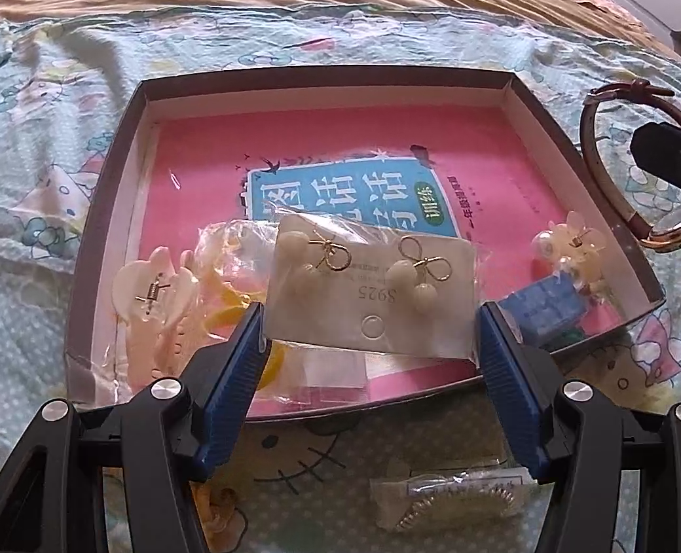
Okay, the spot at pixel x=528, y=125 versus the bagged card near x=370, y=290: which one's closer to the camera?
the bagged card near x=370, y=290

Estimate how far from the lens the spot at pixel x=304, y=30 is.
roughly 36.8 cm

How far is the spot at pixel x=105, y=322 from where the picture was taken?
roughly 17.7 cm

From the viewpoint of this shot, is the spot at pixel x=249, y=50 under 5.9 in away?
nope

